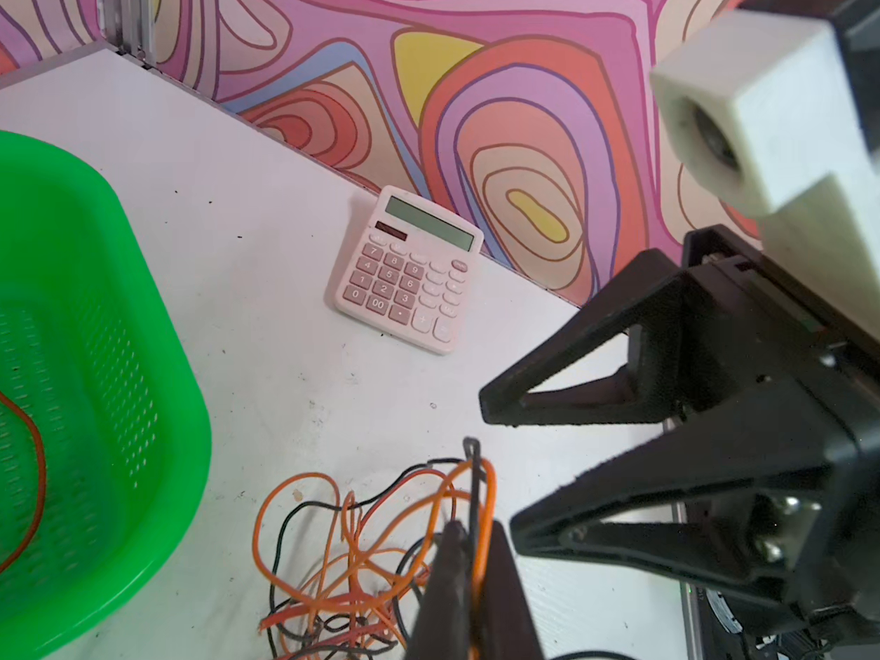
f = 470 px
- What's the grasp width for the calculator at pixel (405,278)? Answer in m.
- 0.120 m
- Estimate the camera's range to the calculator at pixel (405,278). Answer in m.
- 0.453 m
